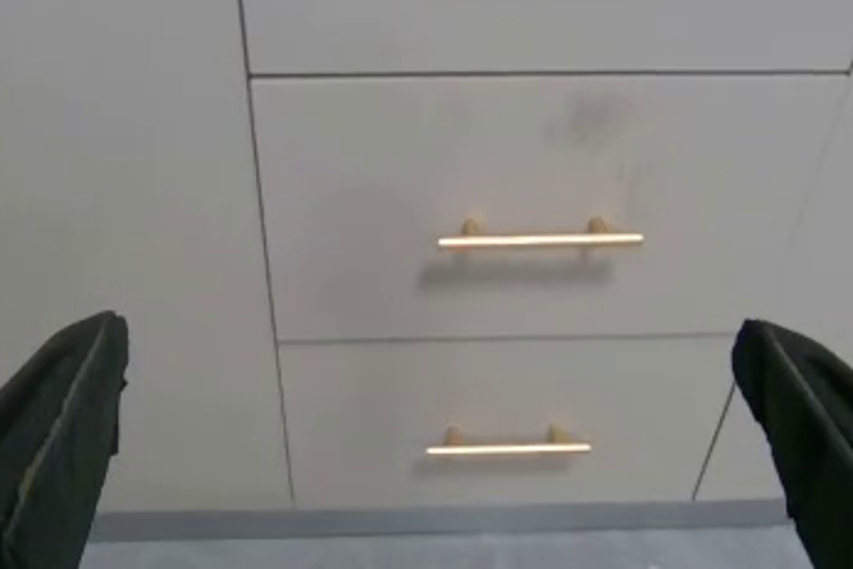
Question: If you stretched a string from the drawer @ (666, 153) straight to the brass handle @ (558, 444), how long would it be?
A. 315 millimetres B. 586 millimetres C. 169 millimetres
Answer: A. 315 millimetres

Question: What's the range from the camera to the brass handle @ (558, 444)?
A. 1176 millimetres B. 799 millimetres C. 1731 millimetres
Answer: B. 799 millimetres

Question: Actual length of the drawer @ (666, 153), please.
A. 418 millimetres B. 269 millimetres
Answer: A. 418 millimetres

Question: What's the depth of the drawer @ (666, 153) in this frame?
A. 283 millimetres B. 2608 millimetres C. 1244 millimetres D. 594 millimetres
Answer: D. 594 millimetres

